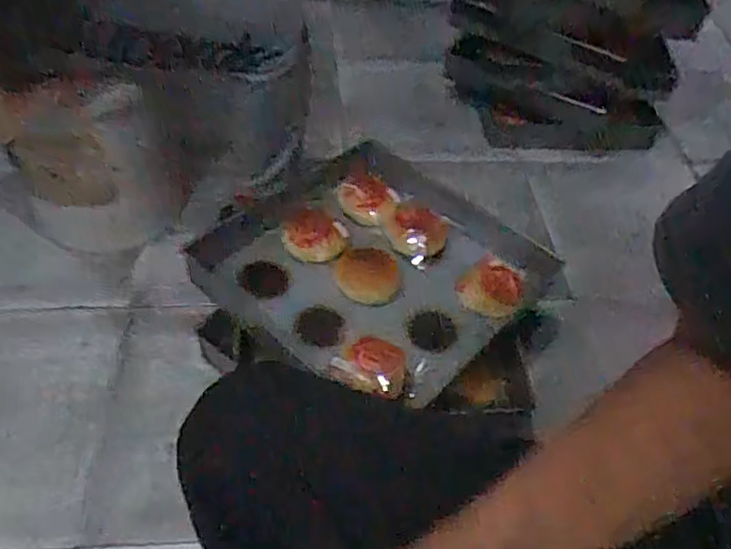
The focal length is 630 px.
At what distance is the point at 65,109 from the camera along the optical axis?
94.9 centimetres

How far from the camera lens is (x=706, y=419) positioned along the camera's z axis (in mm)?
346

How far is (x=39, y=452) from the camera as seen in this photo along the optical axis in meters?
0.924

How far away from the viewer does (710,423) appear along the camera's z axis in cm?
34.4

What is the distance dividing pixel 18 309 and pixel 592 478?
1057mm

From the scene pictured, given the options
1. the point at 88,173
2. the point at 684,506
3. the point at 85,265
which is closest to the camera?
the point at 684,506

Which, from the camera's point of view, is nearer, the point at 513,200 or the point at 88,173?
the point at 88,173

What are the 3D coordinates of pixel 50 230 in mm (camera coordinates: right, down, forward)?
(-574, -80, 1146)

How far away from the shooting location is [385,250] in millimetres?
1000

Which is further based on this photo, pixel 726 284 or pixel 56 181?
pixel 56 181

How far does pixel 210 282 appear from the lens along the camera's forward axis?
3.227 ft

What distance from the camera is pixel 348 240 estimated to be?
1.021m

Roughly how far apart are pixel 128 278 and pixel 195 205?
196mm

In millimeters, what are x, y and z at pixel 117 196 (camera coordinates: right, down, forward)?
(-438, -139, 1114)

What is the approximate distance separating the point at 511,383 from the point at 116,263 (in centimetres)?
76.7

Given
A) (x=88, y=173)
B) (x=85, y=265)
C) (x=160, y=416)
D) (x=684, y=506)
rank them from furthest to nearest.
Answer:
(x=85, y=265)
(x=88, y=173)
(x=160, y=416)
(x=684, y=506)

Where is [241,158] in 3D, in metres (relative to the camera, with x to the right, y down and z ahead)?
(-0.213, -0.198, 1.075)

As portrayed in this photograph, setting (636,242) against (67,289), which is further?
(67,289)

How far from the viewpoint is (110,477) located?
2.962 ft

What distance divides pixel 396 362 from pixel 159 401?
388 mm

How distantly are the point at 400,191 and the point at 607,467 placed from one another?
2.677 feet

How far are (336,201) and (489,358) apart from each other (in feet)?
1.330

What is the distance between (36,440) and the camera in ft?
3.075
